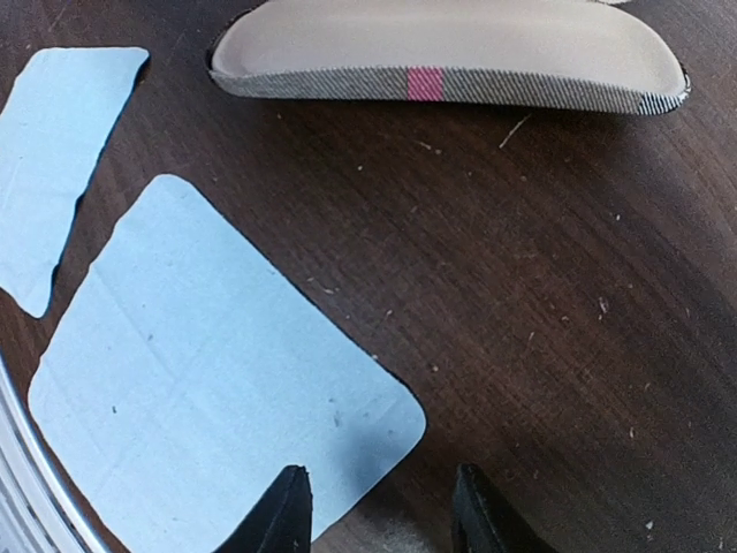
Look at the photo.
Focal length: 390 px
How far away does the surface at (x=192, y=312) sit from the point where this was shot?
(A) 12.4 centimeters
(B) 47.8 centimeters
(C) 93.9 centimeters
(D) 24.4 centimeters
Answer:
(A)
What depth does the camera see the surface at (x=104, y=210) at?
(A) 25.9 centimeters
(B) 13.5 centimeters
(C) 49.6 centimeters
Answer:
(B)
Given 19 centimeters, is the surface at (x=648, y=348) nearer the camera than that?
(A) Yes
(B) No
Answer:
(A)
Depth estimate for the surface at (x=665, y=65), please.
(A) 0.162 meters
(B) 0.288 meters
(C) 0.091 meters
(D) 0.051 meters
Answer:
(C)
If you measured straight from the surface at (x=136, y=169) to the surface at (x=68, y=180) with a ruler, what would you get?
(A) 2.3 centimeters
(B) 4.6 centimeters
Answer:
(B)
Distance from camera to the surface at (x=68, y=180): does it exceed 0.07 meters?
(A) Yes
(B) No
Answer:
(A)
